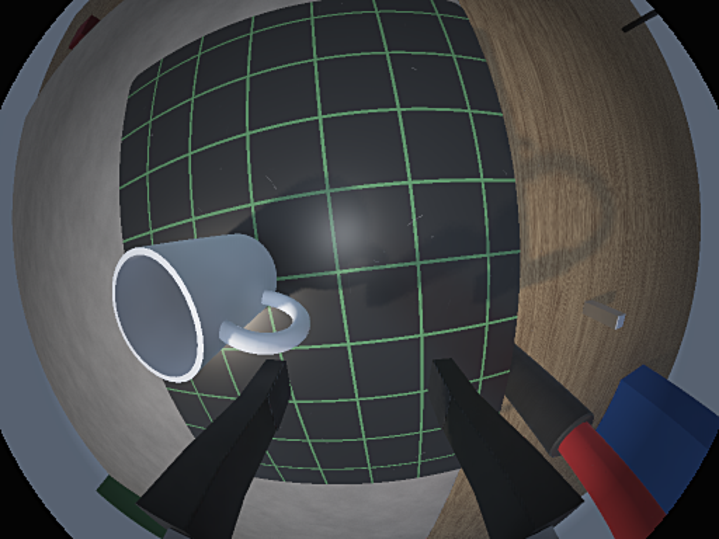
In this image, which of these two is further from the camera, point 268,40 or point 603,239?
point 603,239

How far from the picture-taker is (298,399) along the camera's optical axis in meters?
0.20

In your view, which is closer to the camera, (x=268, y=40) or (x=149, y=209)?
(x=268, y=40)

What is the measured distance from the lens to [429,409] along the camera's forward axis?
0.20 m

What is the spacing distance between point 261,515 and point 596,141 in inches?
74.76

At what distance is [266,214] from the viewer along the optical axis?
165 millimetres

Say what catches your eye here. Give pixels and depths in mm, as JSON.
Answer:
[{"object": "mug", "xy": [211, 296], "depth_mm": 90}]

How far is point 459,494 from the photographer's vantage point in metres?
1.18

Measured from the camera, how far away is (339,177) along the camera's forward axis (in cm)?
16.1

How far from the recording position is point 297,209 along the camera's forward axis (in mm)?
165

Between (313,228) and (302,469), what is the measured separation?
27.4cm

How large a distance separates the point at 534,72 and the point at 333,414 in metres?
1.47

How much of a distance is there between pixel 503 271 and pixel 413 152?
4.54 inches

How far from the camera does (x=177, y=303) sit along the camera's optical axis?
0.13 metres

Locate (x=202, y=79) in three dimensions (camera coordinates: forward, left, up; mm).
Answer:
(141, 142, 172)

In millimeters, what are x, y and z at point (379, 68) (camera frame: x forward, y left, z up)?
(143, -16, 155)

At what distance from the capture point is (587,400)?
1.04 metres
